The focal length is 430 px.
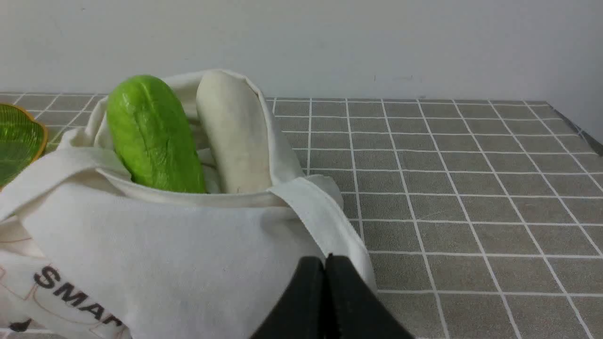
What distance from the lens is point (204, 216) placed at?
184 millimetres

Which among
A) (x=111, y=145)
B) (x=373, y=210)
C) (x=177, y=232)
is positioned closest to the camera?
(x=177, y=232)

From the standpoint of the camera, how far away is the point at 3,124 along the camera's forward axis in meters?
0.432

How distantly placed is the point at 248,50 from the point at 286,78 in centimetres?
6.1

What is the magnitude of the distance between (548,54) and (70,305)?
0.579 metres

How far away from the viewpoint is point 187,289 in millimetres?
174

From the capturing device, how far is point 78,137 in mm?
266

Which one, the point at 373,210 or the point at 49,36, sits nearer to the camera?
the point at 373,210

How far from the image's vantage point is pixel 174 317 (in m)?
0.172

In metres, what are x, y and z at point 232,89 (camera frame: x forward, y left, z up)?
(0.295, 0.047, 0.058)

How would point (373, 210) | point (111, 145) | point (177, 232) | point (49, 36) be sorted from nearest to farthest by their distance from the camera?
point (177, 232), point (111, 145), point (373, 210), point (49, 36)

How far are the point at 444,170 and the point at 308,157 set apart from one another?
0.465 ft

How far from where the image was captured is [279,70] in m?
0.548

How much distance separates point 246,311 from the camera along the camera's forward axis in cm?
17.8

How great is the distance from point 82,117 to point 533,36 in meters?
0.550

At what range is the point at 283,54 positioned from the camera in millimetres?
533

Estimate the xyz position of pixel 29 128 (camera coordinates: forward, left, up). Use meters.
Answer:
(0.428, 0.272, 0.045)

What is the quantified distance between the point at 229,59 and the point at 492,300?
1.298ft

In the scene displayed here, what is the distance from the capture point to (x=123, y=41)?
1.690 ft

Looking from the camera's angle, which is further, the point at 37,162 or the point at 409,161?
the point at 409,161

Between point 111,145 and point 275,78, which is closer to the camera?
point 111,145

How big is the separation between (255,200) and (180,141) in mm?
89

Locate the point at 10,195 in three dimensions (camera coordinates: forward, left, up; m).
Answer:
(0.173, 0.118, -0.009)
